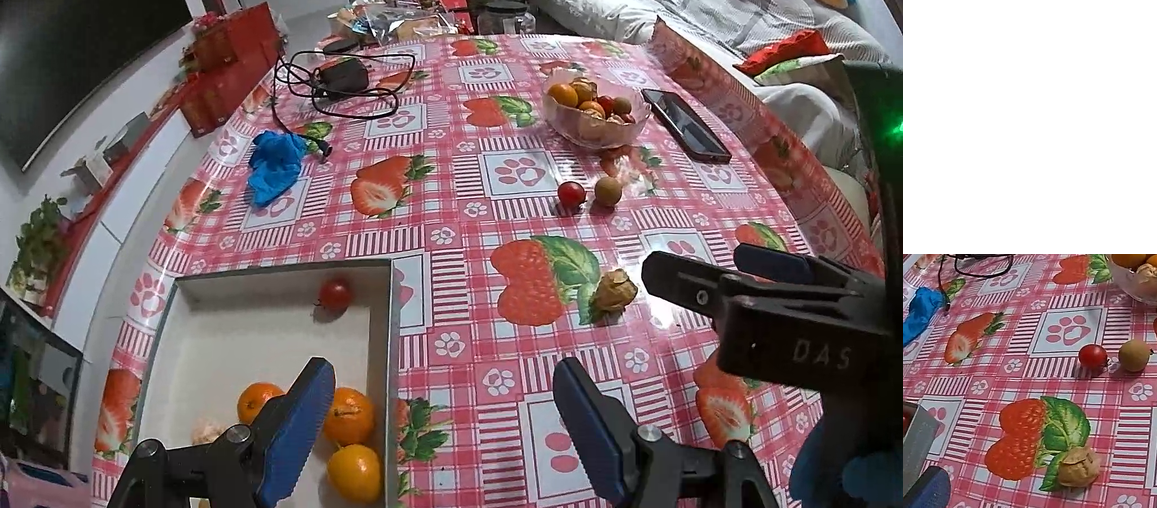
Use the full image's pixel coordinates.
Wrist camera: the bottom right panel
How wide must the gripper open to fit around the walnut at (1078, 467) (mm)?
Approx. 27 mm

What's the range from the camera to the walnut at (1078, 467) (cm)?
Approx. 17.7 cm

